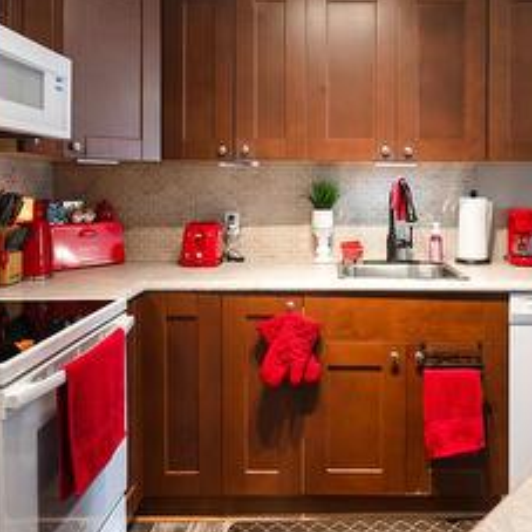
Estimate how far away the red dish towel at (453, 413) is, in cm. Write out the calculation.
Edges: (451, 366), (454, 457)
True size ~ 33.4 cm
Apparent size = sqrt((454 - 451)**2 + (457 - 366)**2) = 91 px
Focal length ~ 610 px
Depth = focal length * true size / apparent size = 610 * 33.4 / 91 = 223.9 cm
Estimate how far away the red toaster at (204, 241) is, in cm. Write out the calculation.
Edges: (180, 244), (225, 244)
True size ~ 20.2 cm
Apparent size = 225 - 180 = 45 px
Depth = focal length * true size / apparent size = 610 * 20.2 / 45 = 273.8 cm
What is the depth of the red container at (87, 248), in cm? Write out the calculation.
Edges: (50, 248), (125, 243)
True size ~ 32.9 cm
Apparent size = sqrt((125 - 50)**2 + (248 - 243)**2) = 75 px
Depth = focal length * true size / apparent size = 610 * 32.9 / 75 = 267.6 cm
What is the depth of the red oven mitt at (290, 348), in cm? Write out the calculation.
Edges: (290, 310), (290, 386)
True size ~ 28.3 cm
Apparent size = 386 - 310 = 76 px
Depth = focal length * true size / apparent size = 610 * 28.3 / 76 = 227.1 cm
